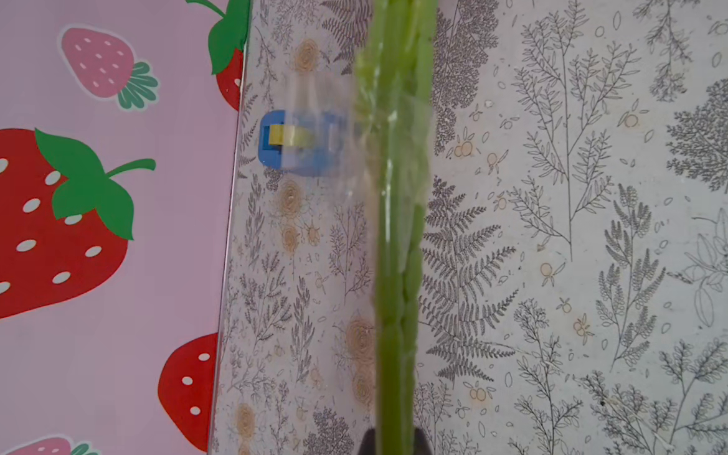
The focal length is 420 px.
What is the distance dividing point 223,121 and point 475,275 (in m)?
0.373

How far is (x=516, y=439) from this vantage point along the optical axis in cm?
30.8

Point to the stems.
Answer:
[398,219]

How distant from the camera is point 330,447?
43.7 centimetres

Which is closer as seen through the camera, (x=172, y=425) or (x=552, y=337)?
(x=552, y=337)

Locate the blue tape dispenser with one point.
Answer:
[291,140]

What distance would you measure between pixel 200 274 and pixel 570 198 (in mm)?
433

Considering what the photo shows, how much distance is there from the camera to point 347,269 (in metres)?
0.422

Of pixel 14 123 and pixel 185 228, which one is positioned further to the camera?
pixel 185 228

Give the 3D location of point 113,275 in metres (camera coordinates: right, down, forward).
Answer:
(-0.261, 0.046, 0.467)

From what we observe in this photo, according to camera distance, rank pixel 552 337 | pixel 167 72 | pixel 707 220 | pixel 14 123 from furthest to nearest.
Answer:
pixel 167 72
pixel 14 123
pixel 552 337
pixel 707 220

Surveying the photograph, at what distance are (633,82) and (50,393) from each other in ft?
1.835

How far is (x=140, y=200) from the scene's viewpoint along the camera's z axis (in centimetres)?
47.8

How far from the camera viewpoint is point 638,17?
24.8cm

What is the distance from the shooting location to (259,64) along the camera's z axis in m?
0.520

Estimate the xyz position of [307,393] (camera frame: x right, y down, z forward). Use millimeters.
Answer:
(-57, 164, 461)

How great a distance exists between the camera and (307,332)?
1.514 ft

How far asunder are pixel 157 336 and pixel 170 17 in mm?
339

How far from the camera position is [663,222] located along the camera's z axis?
24.2 centimetres
